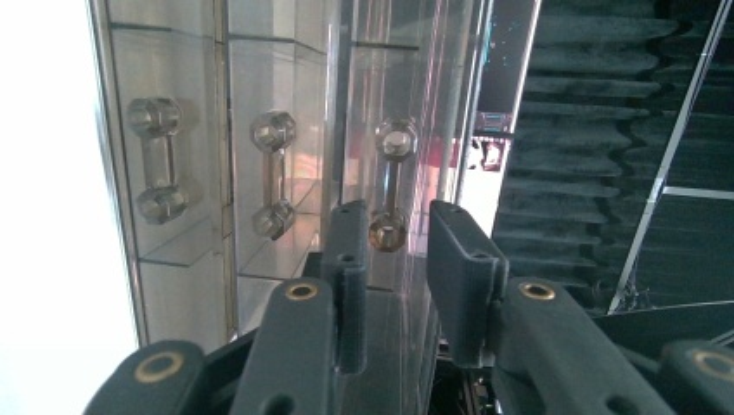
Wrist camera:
Is it point (68,242) or point (707,222) that's farther from the camera?

Point (707,222)

Is it point (611,225) or point (158,97) that's farther from the camera?

Point (611,225)

Is it point (572,70) or point (87,37) that's farther from the camera?

Point (572,70)

How far into the scene is point (573,189), counting from the camera?

6.8 ft

In the actual world, point (611,225) is how far from point (572,70)?

3.0 ft

How far would I have to move to get from point (87,37) to point (707,222) in a straight line?

9.1 ft

Please determine how far apart point (573,189) and point (68,242) are.

7.7 ft

